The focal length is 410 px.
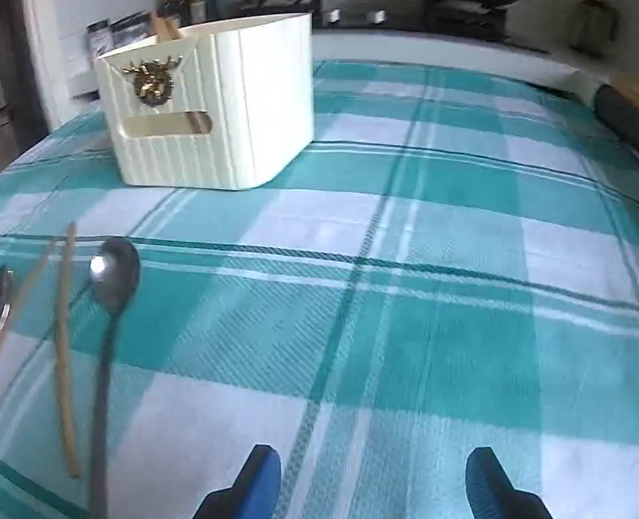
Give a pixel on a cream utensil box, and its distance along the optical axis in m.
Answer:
(215, 99), 0.266 m

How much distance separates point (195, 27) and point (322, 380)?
36.2cm

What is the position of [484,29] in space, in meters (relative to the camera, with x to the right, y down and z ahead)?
(0.320, -0.509, 0.728)

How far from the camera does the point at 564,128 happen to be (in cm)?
43.3

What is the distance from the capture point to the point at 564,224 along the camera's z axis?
260 millimetres

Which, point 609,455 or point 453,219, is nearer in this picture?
point 609,455

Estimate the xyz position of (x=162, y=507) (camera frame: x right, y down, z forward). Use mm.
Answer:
(-65, 91, 130)

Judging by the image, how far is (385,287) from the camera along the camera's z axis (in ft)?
0.709

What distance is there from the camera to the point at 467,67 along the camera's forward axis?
1.987ft

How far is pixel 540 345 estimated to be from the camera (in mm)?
177

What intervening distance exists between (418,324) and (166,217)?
0.202 meters

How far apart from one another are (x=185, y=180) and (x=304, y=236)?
128mm

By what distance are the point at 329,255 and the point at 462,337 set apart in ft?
0.301

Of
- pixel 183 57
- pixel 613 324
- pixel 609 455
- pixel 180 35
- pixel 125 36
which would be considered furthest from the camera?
pixel 125 36

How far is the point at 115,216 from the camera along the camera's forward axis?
30.8 centimetres

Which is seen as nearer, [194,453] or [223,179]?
[194,453]

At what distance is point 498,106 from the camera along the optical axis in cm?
47.9

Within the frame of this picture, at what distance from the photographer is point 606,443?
0.428ft
